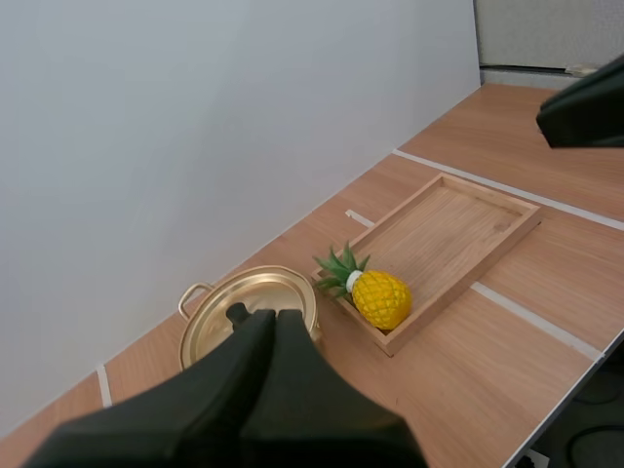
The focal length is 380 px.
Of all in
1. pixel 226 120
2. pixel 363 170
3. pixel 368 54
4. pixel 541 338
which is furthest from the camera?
pixel 363 170

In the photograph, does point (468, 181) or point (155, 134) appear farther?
point (468, 181)

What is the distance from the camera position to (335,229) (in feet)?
2.01

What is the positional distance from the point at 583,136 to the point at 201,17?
444mm

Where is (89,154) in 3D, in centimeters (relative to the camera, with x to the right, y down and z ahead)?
(-27.5, -9.4, 45.0)

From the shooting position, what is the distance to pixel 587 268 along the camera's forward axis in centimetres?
41.2

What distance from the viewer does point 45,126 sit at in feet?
1.36

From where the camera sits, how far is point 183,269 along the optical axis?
0.58m

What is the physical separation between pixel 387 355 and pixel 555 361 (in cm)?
16.2

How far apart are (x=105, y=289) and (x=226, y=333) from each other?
22.5 centimetres

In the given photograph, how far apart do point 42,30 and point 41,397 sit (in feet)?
1.59

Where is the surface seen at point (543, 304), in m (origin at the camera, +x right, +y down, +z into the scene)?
(0.239, 0.076, 0.400)

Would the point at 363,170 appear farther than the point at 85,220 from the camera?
Yes

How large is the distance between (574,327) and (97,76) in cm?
57.3

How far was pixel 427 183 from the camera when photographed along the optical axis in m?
0.58

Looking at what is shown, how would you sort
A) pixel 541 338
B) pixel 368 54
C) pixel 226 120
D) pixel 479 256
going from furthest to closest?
pixel 368 54
pixel 226 120
pixel 479 256
pixel 541 338

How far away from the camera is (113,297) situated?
21.25 inches

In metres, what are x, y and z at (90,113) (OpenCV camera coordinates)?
(-0.264, -0.138, 0.434)

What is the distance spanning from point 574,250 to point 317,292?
0.32 metres

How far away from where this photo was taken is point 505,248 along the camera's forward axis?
45.9 centimetres

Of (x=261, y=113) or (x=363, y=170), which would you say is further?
(x=363, y=170)

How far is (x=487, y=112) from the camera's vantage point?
2.321ft

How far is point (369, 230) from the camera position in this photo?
0.55 meters
